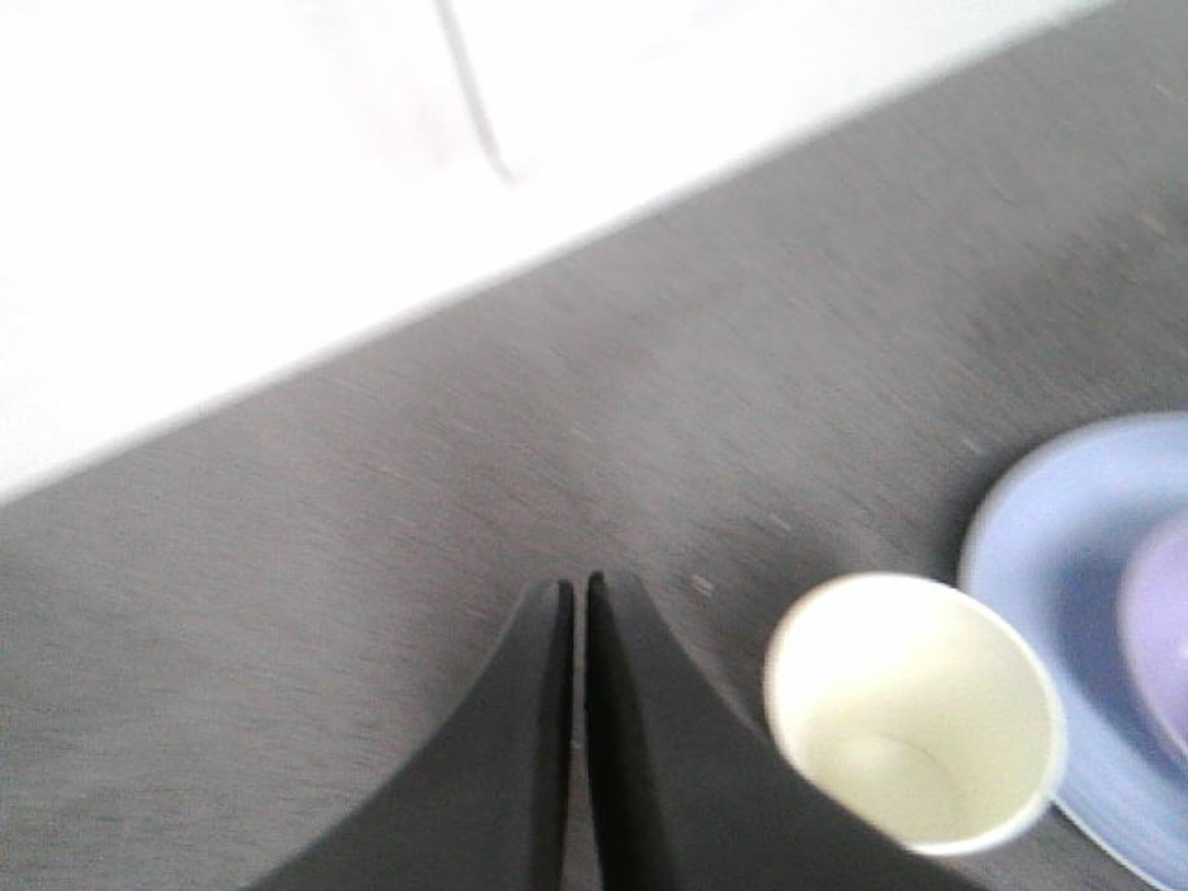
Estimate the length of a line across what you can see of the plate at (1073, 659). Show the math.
True size: about 17.1 cm
Opposite edges: (1073, 433), (1073, 821)
Size in pixels = 821 - 433 = 388 px
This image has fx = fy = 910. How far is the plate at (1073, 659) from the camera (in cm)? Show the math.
Distance = focal length * true size / size in pixels = 910 * 17.1 / 388 = 40.1 cm
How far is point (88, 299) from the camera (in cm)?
53.9
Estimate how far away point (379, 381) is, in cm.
57.5
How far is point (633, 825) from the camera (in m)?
0.07
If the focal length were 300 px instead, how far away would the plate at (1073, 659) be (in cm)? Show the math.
Distance = focal length * true size / size in pixels = 300 * 17.1 / 388 = 13.2 cm
